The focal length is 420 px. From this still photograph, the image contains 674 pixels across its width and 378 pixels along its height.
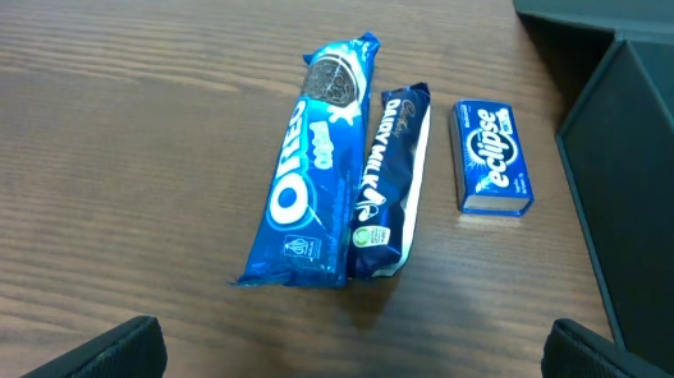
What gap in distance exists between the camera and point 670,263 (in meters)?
0.17

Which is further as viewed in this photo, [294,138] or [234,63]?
[234,63]

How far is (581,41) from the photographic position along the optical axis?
0.35 metres

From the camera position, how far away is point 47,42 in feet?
1.11

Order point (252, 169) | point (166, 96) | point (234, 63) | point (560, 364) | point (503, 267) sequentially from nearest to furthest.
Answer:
point (560, 364) → point (503, 267) → point (252, 169) → point (166, 96) → point (234, 63)

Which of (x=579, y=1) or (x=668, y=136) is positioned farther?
(x=579, y=1)

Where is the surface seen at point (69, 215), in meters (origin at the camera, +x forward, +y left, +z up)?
(0.241, 0.153, -0.015)

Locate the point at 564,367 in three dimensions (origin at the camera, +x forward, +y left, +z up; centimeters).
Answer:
(8.5, -4.8, -3.8)

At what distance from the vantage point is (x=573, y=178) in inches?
10.25

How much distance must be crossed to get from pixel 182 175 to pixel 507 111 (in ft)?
0.69

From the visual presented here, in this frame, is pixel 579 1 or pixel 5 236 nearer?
pixel 5 236

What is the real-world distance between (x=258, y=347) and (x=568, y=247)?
179mm

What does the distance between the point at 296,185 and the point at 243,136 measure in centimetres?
9.1

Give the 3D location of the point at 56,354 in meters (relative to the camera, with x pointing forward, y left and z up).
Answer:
(0.195, 0.131, -0.077)

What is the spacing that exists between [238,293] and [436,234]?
11.4 cm

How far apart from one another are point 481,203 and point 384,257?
0.07 m

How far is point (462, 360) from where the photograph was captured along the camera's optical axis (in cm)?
19.5

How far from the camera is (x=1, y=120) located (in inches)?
11.24

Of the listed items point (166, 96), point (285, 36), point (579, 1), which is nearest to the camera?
point (166, 96)

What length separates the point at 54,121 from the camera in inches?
11.24

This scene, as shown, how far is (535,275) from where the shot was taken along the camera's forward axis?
0.22m

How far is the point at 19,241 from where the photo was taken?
23.1 cm

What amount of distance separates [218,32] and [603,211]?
312 mm
